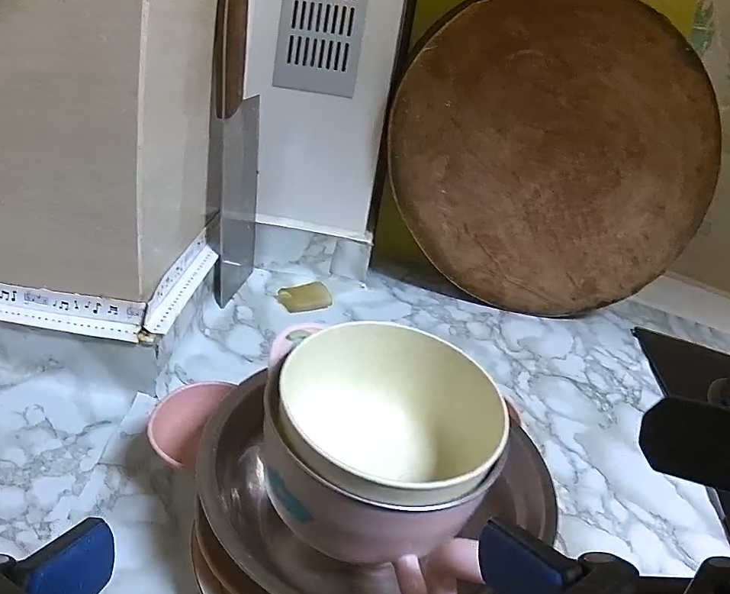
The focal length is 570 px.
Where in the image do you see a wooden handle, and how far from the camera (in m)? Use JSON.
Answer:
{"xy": [233, 49], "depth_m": 0.430}

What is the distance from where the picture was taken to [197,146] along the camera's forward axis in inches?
17.58

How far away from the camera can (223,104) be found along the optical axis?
448 millimetres

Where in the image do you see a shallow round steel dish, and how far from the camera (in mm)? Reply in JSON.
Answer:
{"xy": [529, 480], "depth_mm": 306}

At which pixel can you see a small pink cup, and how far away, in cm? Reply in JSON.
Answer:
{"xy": [174, 427], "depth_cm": 32.2}

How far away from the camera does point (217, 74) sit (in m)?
0.437

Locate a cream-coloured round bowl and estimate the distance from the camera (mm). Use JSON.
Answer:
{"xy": [391, 411], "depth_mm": 311}

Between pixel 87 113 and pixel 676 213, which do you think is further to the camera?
pixel 676 213

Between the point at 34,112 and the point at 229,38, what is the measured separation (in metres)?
0.171

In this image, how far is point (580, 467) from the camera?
0.436 metres

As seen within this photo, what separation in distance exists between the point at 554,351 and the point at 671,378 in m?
0.157

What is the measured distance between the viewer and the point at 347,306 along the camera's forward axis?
0.588 m

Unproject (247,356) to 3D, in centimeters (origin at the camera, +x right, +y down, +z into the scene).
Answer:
(-10.1, 5.0, 48.2)

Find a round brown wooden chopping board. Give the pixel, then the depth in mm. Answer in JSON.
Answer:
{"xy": [555, 152], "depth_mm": 552}

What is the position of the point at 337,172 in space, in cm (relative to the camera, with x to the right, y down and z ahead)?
(-2.6, -12.9, 58.4)

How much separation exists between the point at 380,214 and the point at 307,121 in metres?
0.142

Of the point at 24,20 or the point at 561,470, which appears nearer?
the point at 24,20

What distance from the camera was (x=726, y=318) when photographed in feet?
2.496

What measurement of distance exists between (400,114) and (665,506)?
0.422 m

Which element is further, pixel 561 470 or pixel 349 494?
pixel 561 470

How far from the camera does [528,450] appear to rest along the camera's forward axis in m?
0.316

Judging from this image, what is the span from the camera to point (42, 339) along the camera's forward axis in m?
0.389
